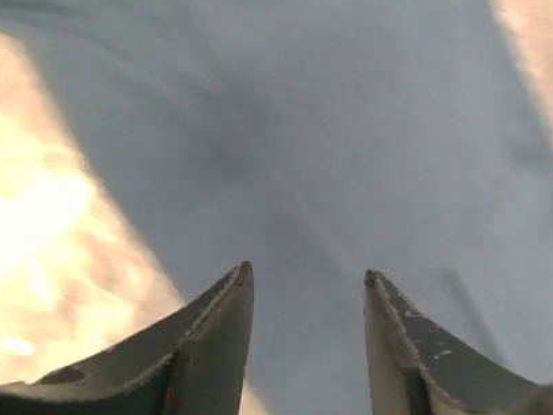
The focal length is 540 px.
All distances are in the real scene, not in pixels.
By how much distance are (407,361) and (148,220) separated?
0.213 m

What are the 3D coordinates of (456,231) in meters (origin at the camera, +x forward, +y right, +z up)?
(0.330, 0.114, -0.015)

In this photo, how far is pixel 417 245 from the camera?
1.058 feet

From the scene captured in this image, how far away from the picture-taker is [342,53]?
30.1 centimetres

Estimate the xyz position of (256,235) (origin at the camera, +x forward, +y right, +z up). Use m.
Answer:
(0.293, -0.011, -0.015)

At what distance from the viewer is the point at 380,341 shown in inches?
3.88

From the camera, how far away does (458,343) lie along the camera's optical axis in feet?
0.291

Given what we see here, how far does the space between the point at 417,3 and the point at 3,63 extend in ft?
0.733

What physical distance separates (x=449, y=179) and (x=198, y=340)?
0.267m

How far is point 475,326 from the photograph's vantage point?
33.9cm

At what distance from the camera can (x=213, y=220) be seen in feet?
0.937

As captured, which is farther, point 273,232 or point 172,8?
point 273,232

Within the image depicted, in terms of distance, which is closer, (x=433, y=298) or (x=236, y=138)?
(x=236, y=138)

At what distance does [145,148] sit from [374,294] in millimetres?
182

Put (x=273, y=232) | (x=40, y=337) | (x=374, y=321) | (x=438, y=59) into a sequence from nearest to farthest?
1. (x=374, y=321)
2. (x=40, y=337)
3. (x=273, y=232)
4. (x=438, y=59)

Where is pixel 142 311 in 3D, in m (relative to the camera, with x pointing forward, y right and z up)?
(0.278, -0.068, -0.053)

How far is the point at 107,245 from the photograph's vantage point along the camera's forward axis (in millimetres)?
272

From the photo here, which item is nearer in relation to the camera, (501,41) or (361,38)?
(361,38)

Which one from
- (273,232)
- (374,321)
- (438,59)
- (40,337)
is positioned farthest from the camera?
(438,59)

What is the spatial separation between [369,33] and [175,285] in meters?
0.178

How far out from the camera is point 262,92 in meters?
0.288

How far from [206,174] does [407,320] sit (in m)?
0.196

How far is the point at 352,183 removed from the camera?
1.011 feet
